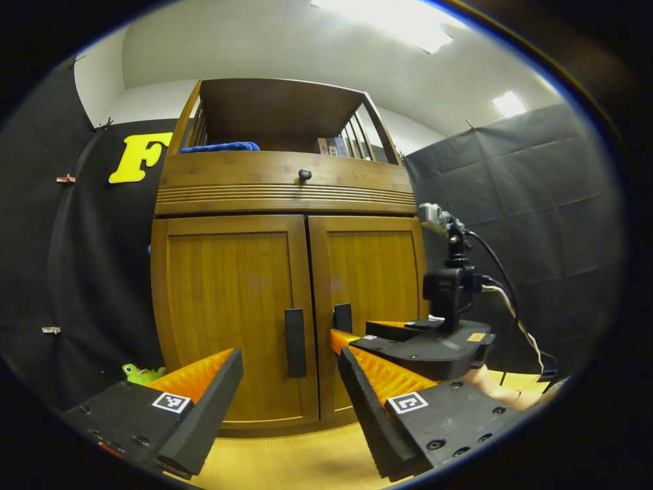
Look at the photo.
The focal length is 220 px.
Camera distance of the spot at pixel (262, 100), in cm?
61.5 cm
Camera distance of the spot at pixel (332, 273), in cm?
40.1 cm
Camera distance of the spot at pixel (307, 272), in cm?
38.4 cm
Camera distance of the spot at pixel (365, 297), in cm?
41.7 cm
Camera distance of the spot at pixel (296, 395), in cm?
33.2 cm
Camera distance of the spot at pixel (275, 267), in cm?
36.7 cm
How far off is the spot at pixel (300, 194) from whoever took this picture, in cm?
40.8 cm
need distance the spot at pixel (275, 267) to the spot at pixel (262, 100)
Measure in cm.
71.3 cm
